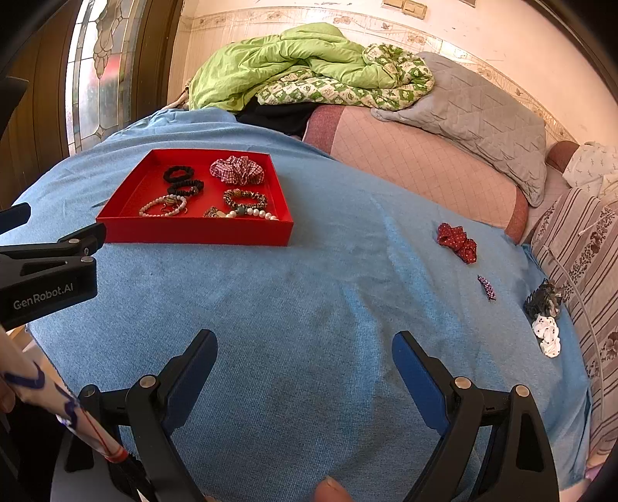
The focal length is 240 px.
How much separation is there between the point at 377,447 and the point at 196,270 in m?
0.23

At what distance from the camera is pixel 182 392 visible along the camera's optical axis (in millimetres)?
66

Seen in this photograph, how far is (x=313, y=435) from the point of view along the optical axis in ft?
0.44

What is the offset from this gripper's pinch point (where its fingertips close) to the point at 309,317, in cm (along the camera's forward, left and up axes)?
(8.2, -0.3, -1.0)

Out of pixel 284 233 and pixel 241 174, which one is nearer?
pixel 284 233

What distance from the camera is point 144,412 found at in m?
0.05

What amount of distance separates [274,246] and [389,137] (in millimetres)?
534

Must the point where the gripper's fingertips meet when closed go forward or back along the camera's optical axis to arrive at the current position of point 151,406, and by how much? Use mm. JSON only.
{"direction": "back", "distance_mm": 76}

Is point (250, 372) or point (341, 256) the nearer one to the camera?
point (250, 372)

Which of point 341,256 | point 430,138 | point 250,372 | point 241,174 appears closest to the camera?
point 250,372

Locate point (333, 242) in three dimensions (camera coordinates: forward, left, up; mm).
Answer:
(312, -39, 31)

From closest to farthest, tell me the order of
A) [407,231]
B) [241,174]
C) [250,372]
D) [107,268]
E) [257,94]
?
1. [250,372]
2. [107,268]
3. [241,174]
4. [407,231]
5. [257,94]

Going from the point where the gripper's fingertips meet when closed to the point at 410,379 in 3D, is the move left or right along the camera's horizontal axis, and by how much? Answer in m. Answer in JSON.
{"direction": "right", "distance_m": 0.044}

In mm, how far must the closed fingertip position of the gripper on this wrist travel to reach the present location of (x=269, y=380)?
62

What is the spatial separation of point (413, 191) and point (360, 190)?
10.09 inches

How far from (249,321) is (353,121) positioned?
0.64 m

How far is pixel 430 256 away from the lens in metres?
0.35

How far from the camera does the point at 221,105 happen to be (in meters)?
0.60

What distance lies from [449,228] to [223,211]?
0.39 m

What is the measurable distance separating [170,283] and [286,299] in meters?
0.11

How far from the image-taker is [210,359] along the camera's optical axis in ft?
0.31

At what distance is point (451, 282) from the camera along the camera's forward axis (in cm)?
30.9

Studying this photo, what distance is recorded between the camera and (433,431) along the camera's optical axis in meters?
0.14

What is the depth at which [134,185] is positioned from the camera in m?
0.29

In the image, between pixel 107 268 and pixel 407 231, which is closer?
pixel 107 268

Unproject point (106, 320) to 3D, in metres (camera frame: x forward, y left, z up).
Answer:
(0.149, 0.174, -0.048)

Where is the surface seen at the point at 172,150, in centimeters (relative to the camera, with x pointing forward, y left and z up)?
(35.2, 24.7, 21.4)
